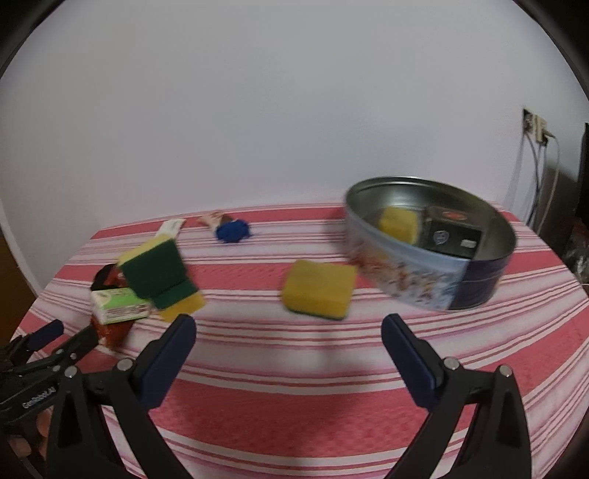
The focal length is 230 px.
How wide is the yellow sponge at column 316, row 288, for grasping purposes? Tell me briefly.
About 64 millimeters, judging by the image.
Which has the lower depth value, the yellow sponge at column 316, row 288 or the small dark box at column 451, row 231? Answer in a sentence.
The closer one is the yellow sponge.
